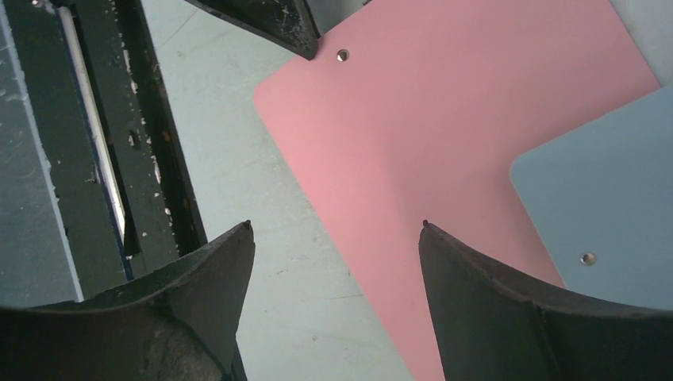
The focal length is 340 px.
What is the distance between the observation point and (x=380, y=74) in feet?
0.731

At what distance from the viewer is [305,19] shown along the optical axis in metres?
0.215

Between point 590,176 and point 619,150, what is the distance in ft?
0.068

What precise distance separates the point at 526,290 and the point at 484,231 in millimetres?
159

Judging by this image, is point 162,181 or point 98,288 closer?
point 162,181

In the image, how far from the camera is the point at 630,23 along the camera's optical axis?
0.649ft

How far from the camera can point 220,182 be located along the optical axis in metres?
0.280

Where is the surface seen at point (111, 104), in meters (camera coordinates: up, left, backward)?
(0.076, 0.202, -0.301)

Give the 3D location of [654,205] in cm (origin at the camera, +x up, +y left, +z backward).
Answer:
(-0.8, -18.2, -19.5)

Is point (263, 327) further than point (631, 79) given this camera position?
Yes

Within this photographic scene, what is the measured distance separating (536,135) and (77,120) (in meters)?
0.374

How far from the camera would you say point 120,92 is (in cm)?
29.7

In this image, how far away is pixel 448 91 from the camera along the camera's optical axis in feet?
0.704

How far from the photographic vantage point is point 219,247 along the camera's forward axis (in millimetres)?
109

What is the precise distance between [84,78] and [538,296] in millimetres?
378

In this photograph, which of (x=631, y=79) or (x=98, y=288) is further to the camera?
(x=98, y=288)

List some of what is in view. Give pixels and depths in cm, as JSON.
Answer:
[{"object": "blue sheet", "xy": [603, 198], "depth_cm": 20.0}, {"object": "desk", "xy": [230, 151], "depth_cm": 27.5}, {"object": "pink sheet", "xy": [444, 135], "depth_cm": 22.0}, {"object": "metal rivet", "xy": [342, 55], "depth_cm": 22.7}, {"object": "black rail", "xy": [151, 119], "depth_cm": 29.5}]

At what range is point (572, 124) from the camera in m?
0.208
